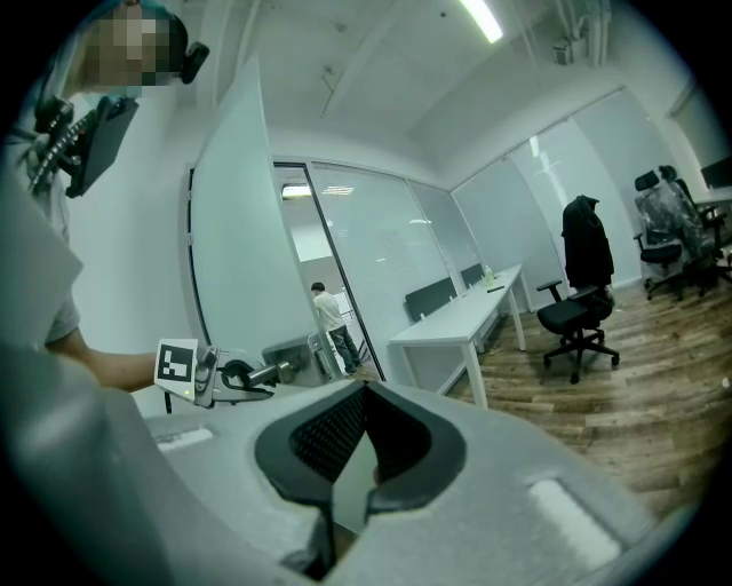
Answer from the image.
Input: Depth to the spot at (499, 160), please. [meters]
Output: 1.81m
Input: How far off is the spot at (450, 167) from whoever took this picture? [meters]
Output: 2.36m
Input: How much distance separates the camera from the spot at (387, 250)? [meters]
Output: 1.44m
